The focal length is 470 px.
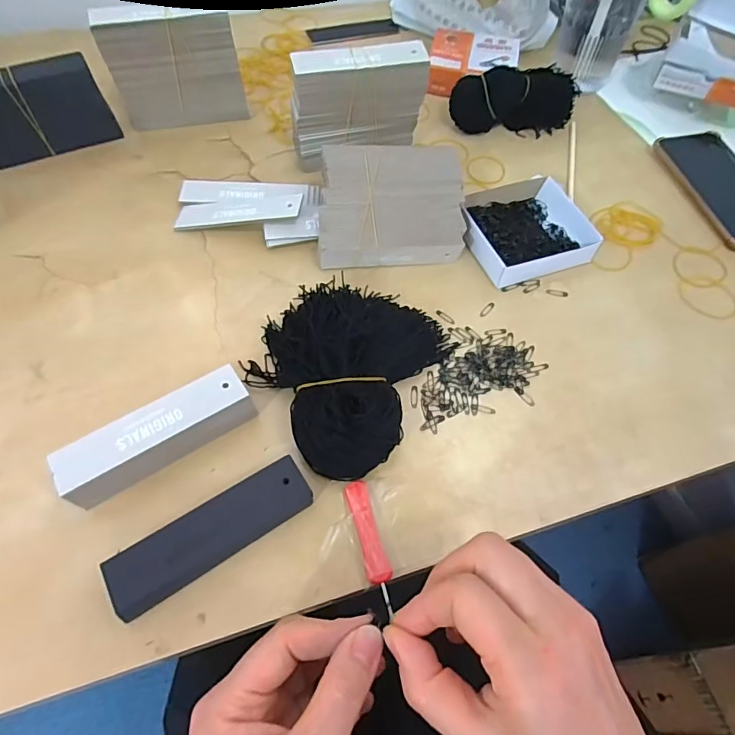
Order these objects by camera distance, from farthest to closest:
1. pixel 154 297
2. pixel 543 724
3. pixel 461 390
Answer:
pixel 154 297, pixel 461 390, pixel 543 724

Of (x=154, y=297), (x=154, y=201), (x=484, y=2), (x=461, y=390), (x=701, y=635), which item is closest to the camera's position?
(x=461, y=390)

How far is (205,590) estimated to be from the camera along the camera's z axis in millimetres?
290

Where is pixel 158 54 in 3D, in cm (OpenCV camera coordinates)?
(-21.0, -31.4, 47.0)

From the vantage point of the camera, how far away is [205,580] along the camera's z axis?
0.293 meters

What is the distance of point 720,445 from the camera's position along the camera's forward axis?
0.352 m

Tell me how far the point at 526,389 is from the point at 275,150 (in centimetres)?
38.1

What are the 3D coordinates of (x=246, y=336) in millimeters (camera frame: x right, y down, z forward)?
(-101, -26, 393)

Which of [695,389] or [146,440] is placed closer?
[146,440]

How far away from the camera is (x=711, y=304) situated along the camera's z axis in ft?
1.411

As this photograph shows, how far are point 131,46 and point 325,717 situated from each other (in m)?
0.569

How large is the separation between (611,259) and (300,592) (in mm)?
405

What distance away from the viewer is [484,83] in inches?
20.90

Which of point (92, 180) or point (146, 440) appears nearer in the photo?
point (146, 440)

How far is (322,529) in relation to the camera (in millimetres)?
308

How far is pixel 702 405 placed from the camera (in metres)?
0.374

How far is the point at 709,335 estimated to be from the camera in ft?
1.343

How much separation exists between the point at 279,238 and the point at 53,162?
0.268 m

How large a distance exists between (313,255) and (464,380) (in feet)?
0.604

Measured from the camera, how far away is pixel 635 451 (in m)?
0.346

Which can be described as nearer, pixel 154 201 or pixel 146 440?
pixel 146 440

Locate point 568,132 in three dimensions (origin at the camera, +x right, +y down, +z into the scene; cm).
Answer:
(24.1, -28.1, 56.0)

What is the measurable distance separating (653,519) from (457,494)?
0.957 metres
